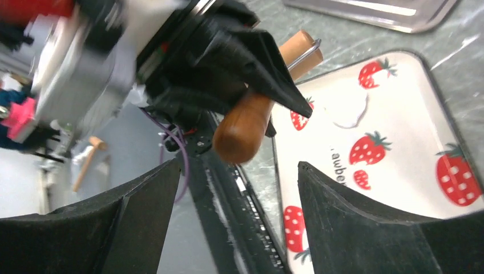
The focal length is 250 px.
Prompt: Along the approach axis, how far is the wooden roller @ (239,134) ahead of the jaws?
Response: The remaining forward travel before the fingers are even with the wooden roller @ (239,134) is 0.007 m.

